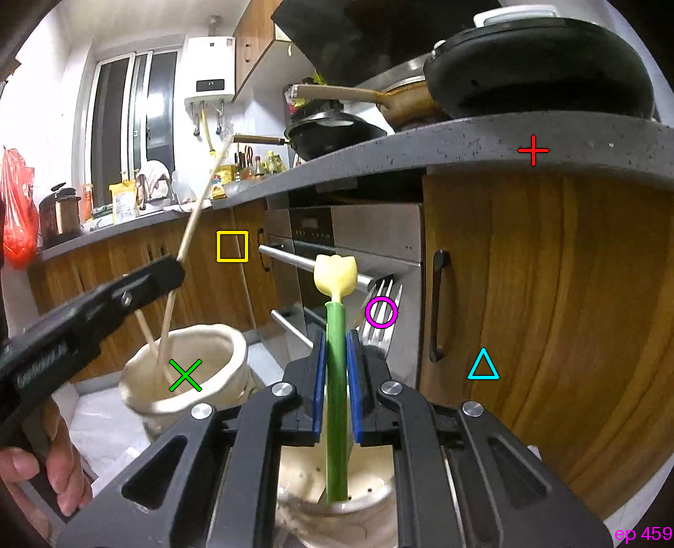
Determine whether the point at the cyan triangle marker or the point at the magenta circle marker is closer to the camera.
The point at the magenta circle marker

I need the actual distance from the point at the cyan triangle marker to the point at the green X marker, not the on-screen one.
Around 308 millimetres

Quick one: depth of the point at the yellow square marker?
Around 1184 millimetres

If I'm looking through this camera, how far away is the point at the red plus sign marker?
Around 142 millimetres

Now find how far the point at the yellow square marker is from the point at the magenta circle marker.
Around 1173 millimetres

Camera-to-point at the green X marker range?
Around 146 millimetres

